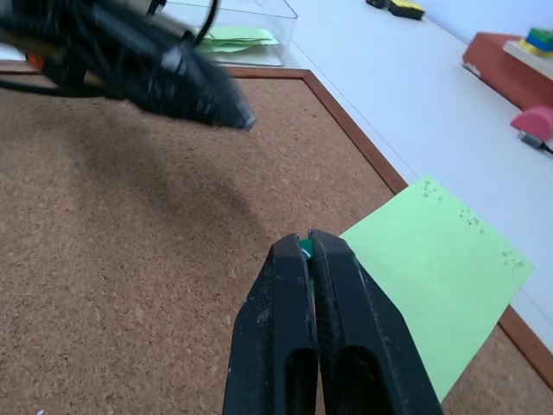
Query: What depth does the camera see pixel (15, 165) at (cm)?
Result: 19.2 cm.
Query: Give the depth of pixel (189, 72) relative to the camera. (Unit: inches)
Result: 4.8 in.
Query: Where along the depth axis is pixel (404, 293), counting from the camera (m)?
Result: 0.117 m.
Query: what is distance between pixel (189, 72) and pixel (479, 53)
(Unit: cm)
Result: 54.6 cm.
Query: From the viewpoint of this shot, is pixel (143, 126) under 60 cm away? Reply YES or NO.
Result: YES.
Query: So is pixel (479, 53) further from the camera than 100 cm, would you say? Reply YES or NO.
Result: NO.
